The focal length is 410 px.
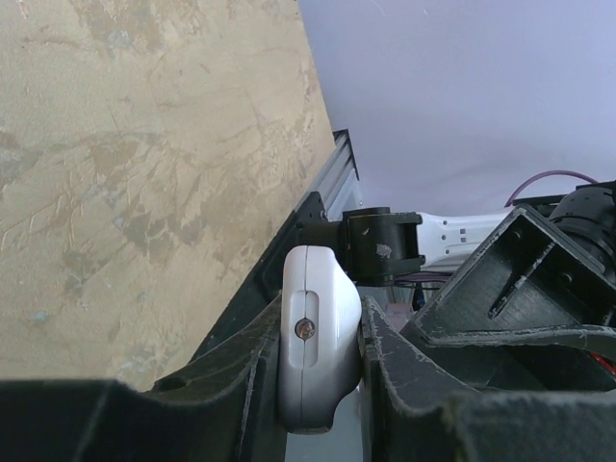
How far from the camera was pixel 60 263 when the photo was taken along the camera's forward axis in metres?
0.25

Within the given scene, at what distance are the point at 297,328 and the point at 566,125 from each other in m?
0.69

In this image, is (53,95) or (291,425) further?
(53,95)

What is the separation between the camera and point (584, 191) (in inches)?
10.64

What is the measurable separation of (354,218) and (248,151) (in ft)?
0.44

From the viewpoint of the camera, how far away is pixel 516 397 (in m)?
0.03

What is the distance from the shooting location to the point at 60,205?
253mm

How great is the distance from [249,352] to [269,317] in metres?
0.03

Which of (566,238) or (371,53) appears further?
(371,53)

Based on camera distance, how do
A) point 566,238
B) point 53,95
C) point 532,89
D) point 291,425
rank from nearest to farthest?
1. point 291,425
2. point 566,238
3. point 53,95
4. point 532,89

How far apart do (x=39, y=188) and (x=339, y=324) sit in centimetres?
21.5

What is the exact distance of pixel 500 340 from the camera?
0.17 m

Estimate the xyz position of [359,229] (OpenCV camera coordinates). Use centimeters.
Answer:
(5.7, -0.1, 44.6)

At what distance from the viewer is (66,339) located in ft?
0.82

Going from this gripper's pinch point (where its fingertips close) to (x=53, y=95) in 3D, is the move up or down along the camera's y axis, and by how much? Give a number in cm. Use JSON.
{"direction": "up", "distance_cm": 10.4}

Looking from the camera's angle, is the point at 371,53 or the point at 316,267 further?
the point at 371,53

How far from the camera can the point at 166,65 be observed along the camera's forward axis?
34.3 cm

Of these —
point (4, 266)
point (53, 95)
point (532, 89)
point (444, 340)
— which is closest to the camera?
point (444, 340)

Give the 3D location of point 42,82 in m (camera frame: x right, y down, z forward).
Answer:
(-0.150, -0.085, 0.250)

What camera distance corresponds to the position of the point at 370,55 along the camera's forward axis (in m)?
0.66

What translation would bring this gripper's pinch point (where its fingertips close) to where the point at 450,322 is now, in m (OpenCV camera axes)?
(0.054, 0.014, 0.023)

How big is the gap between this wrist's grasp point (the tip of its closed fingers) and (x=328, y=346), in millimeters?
46

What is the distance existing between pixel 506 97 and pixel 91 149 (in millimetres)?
594

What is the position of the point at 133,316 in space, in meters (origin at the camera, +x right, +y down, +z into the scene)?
(-0.118, 0.058, 0.293)

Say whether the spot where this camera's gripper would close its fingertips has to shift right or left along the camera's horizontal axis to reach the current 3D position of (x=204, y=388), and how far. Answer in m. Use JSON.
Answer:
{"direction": "left", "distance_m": 0.024}

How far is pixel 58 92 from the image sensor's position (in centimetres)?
25.8

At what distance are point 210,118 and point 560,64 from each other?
0.53 meters
